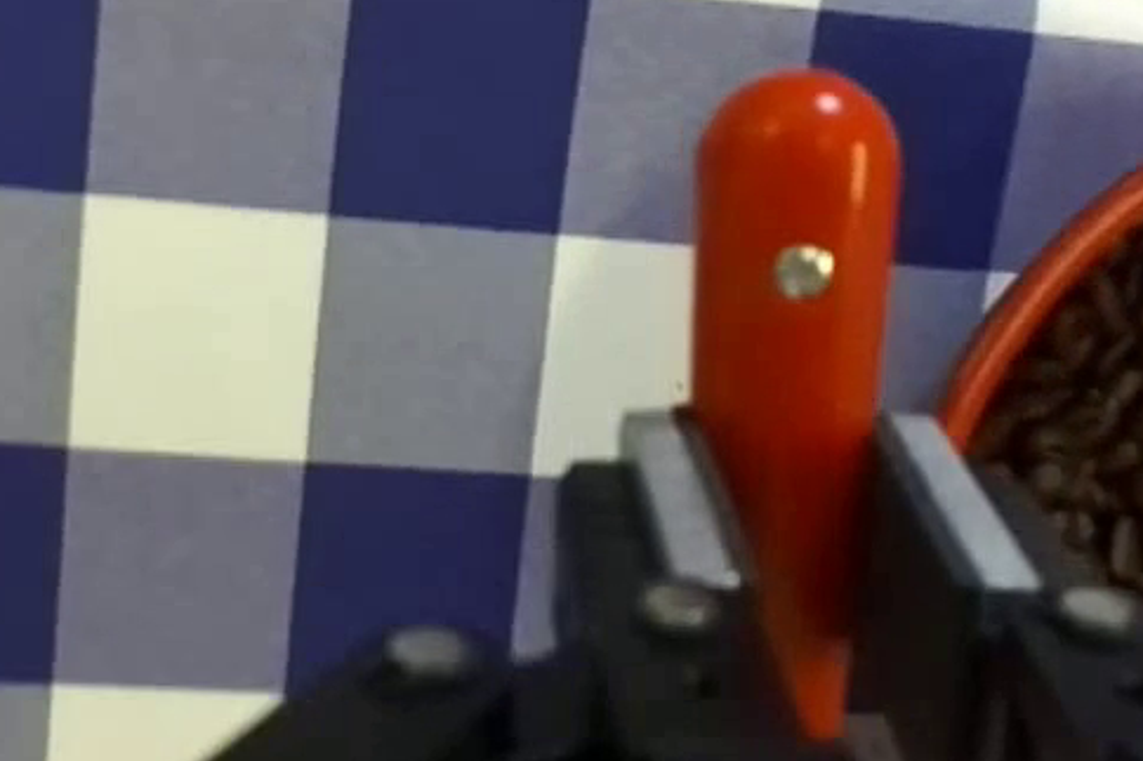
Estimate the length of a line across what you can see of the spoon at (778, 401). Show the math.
Real span: about 1.7 cm
Opposite edges: (688, 399), (877, 405)
Span in pixels = sqrt((877 - 688)^2 + (405 - 399)^2) = 189 px
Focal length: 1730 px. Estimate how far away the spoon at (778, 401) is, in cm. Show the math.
Distance = focal length * real span / span in pixels = 1730 * 1.7 / 189 = 15.6 cm
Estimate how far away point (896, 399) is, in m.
0.318
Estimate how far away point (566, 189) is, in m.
0.302
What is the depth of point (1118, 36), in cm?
31.3
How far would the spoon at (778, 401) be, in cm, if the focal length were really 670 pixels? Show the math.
Distance = focal length * real span / span in pixels = 670 * 1.7 / 189 = 6.0 cm
